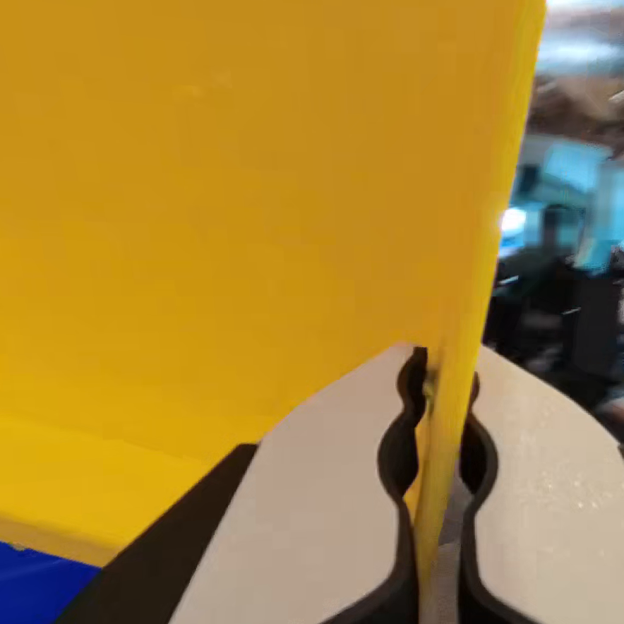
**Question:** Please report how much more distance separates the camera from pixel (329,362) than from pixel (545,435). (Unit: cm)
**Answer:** 9.7 cm

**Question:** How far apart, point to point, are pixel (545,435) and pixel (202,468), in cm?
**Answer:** 14.5 cm

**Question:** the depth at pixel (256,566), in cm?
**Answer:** 7.3 cm

